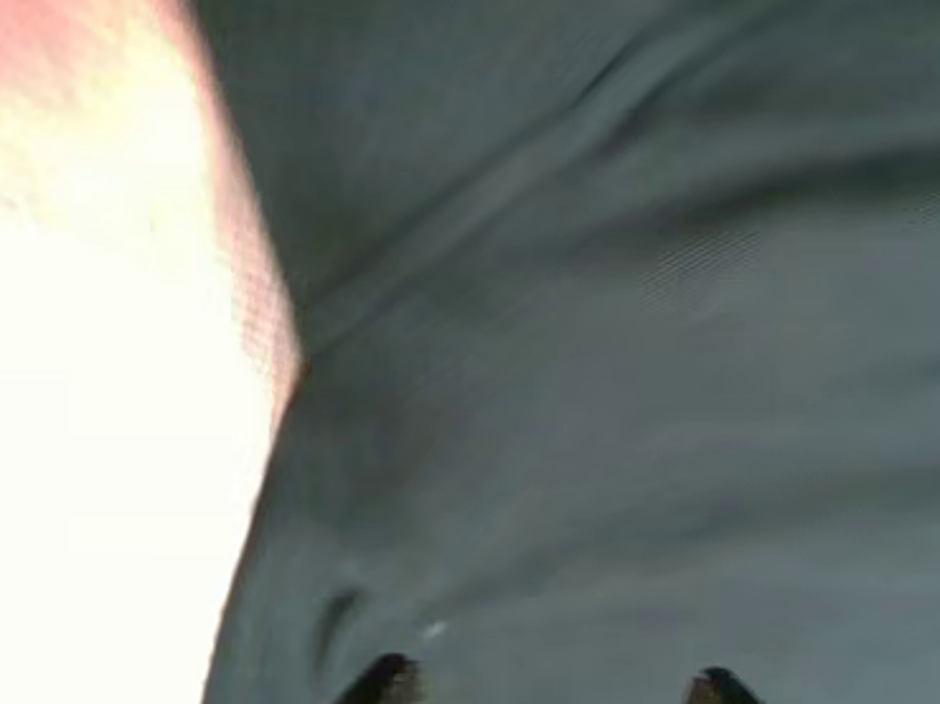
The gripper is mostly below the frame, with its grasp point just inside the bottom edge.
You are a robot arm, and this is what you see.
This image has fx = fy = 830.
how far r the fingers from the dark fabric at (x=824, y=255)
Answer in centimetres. 12.9 cm, roughly.
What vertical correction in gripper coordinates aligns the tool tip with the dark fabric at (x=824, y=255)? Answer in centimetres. You'd move 2.1 cm up.
